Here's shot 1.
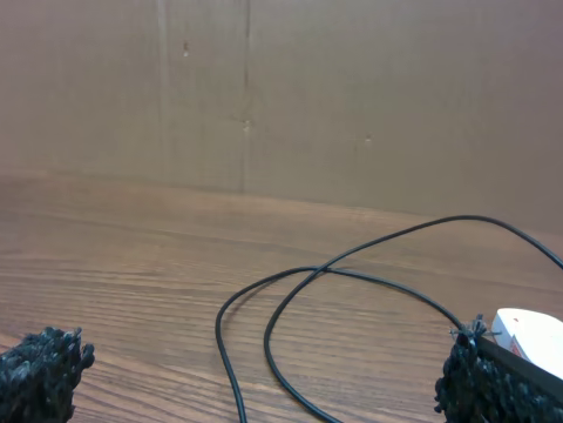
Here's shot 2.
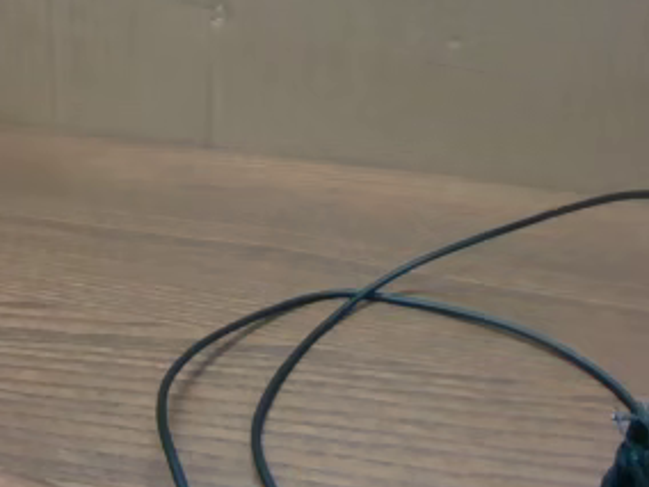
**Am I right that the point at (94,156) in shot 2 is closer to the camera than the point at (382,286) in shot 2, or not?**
No.

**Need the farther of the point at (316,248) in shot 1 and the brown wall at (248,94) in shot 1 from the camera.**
The brown wall at (248,94) in shot 1.

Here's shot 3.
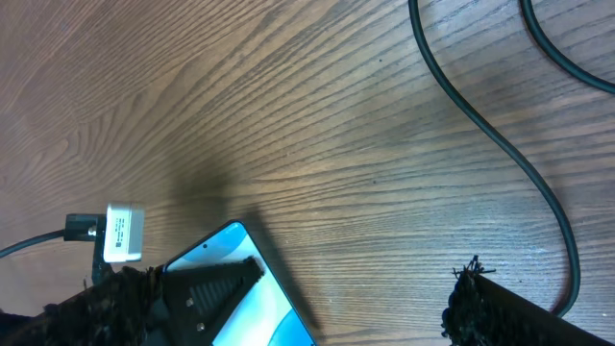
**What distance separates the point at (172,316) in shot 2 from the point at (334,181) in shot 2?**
22.2 centimetres.

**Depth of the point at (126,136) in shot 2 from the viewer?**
65.2 centimetres.

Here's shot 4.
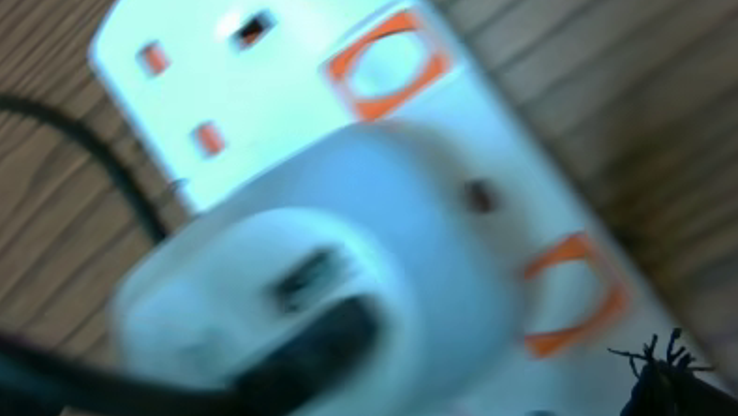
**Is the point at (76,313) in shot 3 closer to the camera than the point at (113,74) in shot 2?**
Yes.

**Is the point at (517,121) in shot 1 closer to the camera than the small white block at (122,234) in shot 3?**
No.

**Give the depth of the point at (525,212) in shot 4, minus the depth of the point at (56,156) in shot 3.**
-33.6 centimetres.

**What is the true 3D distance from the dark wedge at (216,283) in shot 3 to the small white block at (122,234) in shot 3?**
7.8 centimetres.

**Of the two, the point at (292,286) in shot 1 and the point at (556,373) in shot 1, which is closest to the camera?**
The point at (556,373) in shot 1.

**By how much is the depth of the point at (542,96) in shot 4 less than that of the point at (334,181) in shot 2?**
47.4 centimetres.

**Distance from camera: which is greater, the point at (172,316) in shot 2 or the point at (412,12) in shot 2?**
The point at (412,12) in shot 2.

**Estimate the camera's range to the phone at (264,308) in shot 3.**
27.7 centimetres.

